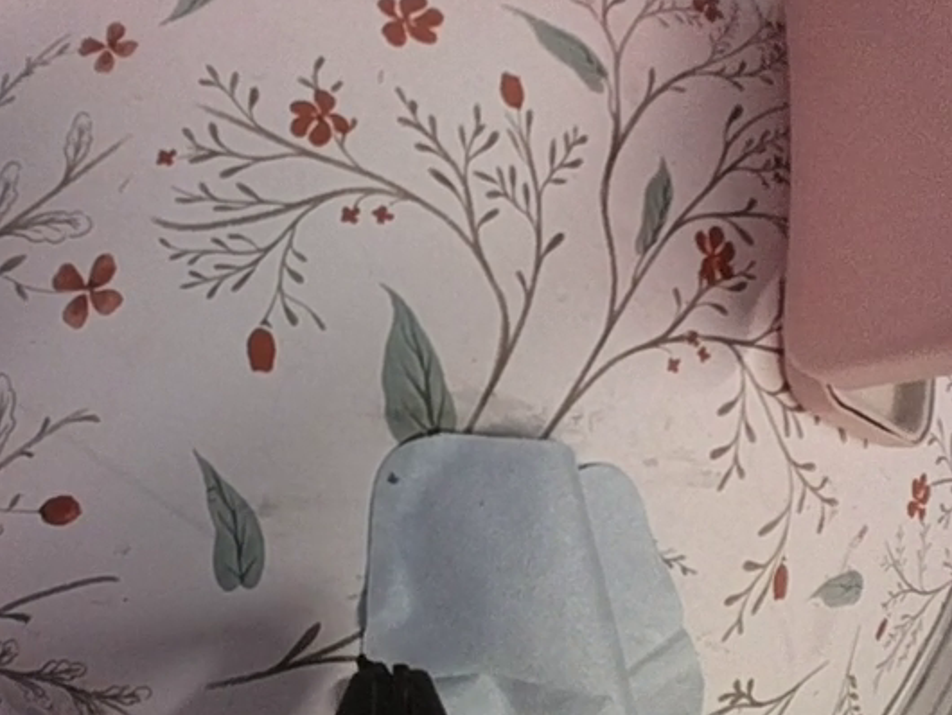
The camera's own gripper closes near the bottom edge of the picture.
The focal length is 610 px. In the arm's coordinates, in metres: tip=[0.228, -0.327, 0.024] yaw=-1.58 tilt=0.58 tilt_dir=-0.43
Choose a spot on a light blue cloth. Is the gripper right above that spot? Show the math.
Light blue cloth: at (521, 584)
Where the gripper would land: (365, 653)
Offset right in the picture: about 0.030 m
Offset up in the picture: about 0.014 m
Picture right, in the arm's axes = (cos(yaw), sin(yaw)) = (cos(-1.58), sin(-1.58)) = (-0.009, -1.000)
Picture up, in the arm's axes = (-sin(yaw), cos(yaw)) = (1.000, -0.009)
Move = offset right * picture right + offset up * picture up = 0.030 * (-0.009, -1.000) + 0.014 * (1.000, -0.009) = (0.014, -0.030) m
Target = tip + move = (0.228, -0.327) + (0.014, -0.030) = (0.242, -0.357) m
Distance to move = sqrt(0.014^2 + (-0.030)^2) = 0.033 m
Lined up (within 0.02 m)? 0.033 >= 0.02, so no
